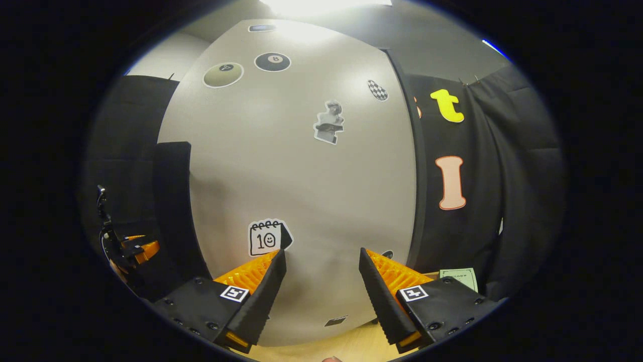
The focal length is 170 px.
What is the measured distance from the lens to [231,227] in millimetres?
122

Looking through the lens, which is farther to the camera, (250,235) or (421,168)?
(421,168)

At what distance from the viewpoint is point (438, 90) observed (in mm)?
601

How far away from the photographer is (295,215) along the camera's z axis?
0.153 m

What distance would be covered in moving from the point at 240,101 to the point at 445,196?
83.2 centimetres

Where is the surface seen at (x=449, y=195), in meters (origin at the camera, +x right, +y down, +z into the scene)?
(0.605, 0.057, 0.586)

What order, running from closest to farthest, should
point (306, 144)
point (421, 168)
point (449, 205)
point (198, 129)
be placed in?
1. point (198, 129)
2. point (306, 144)
3. point (421, 168)
4. point (449, 205)

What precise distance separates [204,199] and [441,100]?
1.083 meters

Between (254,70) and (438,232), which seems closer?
(254,70)

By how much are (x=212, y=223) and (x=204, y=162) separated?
0.060 metres

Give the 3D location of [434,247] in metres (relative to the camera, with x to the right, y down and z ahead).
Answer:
(0.549, 0.350, 0.587)

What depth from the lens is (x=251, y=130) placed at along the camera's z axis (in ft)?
0.431

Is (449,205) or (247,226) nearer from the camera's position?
(247,226)

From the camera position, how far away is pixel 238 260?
122mm

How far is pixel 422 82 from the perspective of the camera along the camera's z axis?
2.087ft

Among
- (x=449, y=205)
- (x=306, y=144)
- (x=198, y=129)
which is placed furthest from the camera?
(x=449, y=205)

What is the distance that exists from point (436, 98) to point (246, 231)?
3.473 ft

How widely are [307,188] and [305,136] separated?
61 mm

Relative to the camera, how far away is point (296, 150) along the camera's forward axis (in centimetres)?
15.4

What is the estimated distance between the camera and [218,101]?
4.37 inches

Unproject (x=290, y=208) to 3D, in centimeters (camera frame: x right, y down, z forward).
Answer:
(-3.1, 2.7, 15.1)

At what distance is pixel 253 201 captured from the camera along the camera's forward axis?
134mm

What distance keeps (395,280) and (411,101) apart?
0.335m
